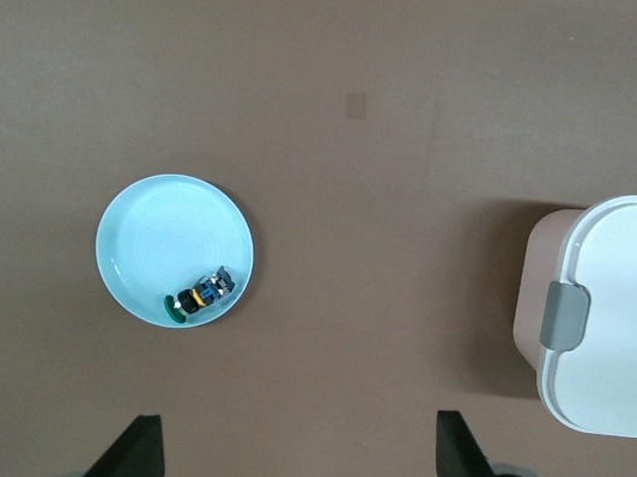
How far would I have to move to get from the blue plate at pixel (161, 236) to the small black-and-blue switch at pixel (199, 295) in a straight line in m? Round it. Answer: 0.09m.
In the real world, how wide is the blue plate at pixel (161, 236) in m? Round it. Answer: 0.19m.
